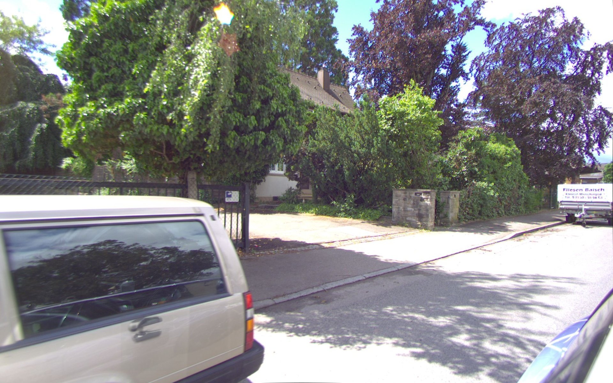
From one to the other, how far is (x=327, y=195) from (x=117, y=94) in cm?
1064

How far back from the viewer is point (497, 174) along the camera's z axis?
14.8 metres

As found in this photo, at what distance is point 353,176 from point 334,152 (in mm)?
1321

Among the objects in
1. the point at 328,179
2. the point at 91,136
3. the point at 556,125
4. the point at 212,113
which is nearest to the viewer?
the point at 212,113

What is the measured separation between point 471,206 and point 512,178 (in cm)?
400

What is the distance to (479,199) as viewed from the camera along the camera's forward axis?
1331 cm

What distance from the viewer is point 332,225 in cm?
1055

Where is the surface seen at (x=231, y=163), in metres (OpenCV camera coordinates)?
(-1.38, -0.46, 6.21)

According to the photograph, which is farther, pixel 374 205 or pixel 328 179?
pixel 328 179

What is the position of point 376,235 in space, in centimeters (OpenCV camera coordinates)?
(218, 134, 938)

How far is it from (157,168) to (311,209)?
8.97 m

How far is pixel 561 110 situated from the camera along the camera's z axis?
1920 centimetres

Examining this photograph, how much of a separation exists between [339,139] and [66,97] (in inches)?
341

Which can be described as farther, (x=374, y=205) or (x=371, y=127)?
(x=374, y=205)

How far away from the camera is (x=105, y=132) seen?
4.98 metres

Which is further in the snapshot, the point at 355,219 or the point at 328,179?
the point at 328,179

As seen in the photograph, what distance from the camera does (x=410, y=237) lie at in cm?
925

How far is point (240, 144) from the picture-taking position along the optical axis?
534 cm

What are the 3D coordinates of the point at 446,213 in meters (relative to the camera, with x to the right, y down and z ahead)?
(5.54, 0.96, 12.21)

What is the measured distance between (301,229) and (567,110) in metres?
22.5

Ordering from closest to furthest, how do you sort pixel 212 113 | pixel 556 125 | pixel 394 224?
1. pixel 212 113
2. pixel 394 224
3. pixel 556 125

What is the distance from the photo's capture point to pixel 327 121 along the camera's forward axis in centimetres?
1207

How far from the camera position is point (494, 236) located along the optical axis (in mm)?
9733
